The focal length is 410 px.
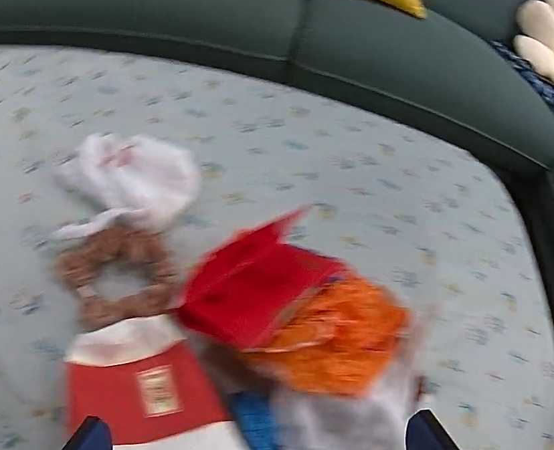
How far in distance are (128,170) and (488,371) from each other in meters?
0.318

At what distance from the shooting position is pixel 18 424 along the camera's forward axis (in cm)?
17.6

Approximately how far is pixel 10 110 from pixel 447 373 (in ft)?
1.464

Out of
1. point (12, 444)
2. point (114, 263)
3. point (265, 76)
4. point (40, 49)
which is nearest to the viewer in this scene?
point (12, 444)

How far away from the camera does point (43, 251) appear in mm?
249

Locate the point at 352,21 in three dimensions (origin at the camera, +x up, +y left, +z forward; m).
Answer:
(0.440, -0.161, 0.795)

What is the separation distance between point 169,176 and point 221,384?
0.151 metres

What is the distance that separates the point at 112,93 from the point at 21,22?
578mm

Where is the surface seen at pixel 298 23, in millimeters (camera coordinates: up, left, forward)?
(414, -47, 771)

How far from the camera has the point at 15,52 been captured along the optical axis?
0.392m

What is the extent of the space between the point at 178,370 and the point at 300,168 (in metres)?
0.223

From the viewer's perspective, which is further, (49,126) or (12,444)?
(49,126)

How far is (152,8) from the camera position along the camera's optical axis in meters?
0.711

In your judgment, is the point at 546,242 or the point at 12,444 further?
the point at 546,242

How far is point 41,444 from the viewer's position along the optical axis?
174 millimetres

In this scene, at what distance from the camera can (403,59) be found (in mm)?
782

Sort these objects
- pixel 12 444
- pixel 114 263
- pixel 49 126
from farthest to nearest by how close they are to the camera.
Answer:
pixel 49 126 > pixel 114 263 > pixel 12 444

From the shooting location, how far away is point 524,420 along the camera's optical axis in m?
0.264

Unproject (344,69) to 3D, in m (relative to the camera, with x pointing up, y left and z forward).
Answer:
(0.314, -0.134, 0.778)

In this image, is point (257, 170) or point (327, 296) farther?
point (257, 170)

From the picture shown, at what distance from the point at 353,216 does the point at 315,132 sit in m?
0.110

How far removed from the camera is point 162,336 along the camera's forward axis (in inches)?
7.99

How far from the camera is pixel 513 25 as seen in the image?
3.634 ft
